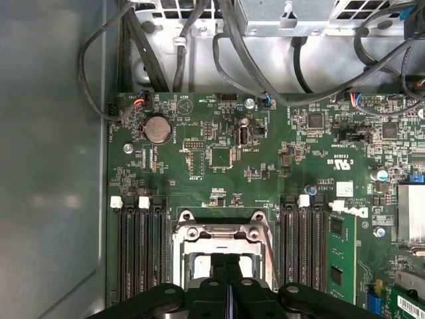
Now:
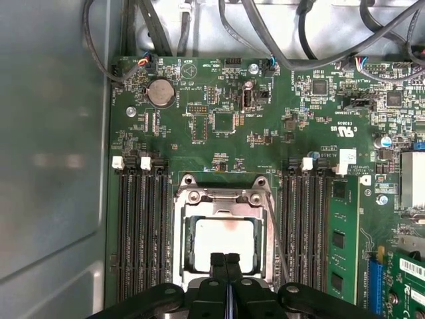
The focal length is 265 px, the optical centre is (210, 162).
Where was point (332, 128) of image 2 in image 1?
[328, 161]
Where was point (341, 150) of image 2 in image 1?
[338, 183]
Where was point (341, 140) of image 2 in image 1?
[338, 173]
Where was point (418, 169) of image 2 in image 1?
[414, 201]
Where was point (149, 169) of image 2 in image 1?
[147, 208]
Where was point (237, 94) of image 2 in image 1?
[233, 129]
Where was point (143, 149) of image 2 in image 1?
[140, 186]
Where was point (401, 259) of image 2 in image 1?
[399, 296]
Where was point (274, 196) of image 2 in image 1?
[272, 230]
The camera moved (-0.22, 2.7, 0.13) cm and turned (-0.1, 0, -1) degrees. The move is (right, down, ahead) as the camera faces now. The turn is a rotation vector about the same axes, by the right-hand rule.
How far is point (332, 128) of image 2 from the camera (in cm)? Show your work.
In image 1: (328, 161)
Lens distortion: small
Without the rotation = (328, 161) rotated by (0.1, 0, 1) degrees = (328, 163)
Disparity in y = 163 - 128 = 35 px
Pixels from centre = 163 - 162 = 1 px
Depth = (focal length × move down - pixels from centre × move ahead) / disparity = (265 × 2.7 - 1 × 0.13) / 35 = (715.5 - 0.13) / 35 = 715.37 / 35 = 20.4 cm
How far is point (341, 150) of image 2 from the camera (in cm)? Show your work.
In image 1: (338, 183)
Lens distortion: small
Without the rotation = (338, 183) rotated by (0.1, 0, 1) degrees = (338, 185)
Disparity in y = 185 - 150 = 35 px
Pixels from centre = 185 - 162 = 23 px
Depth = (focal length × move down - pixels from centre × move ahead) / disparity = (265 × 2.7 - 23 × 0.13) / 35 = (715.5 - 2.99) / 35 = 712.51 / 35 = 20.4 cm
